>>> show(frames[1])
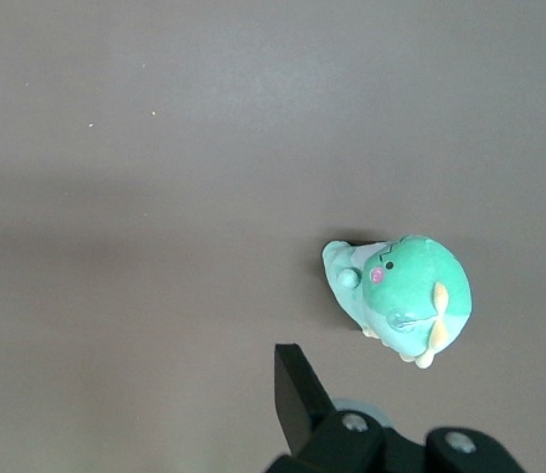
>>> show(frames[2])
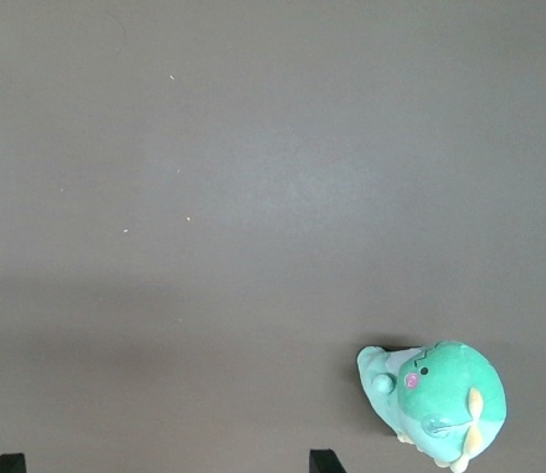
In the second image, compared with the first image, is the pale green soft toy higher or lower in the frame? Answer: Lower.
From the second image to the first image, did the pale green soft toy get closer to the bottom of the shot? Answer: No.
